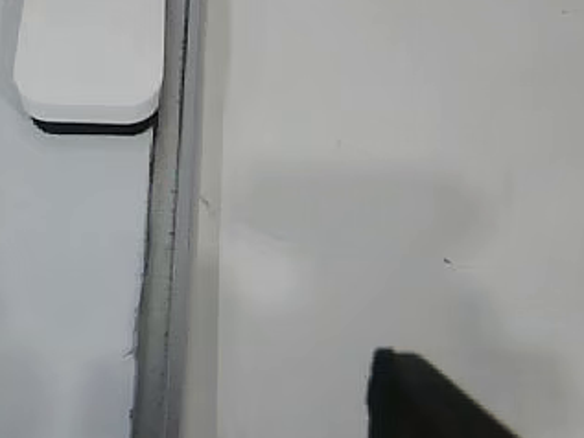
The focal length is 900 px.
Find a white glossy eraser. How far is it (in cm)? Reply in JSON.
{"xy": [87, 72], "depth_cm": 36.7}
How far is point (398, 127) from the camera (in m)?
0.401
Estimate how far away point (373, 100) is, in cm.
41.0
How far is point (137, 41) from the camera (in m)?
0.375
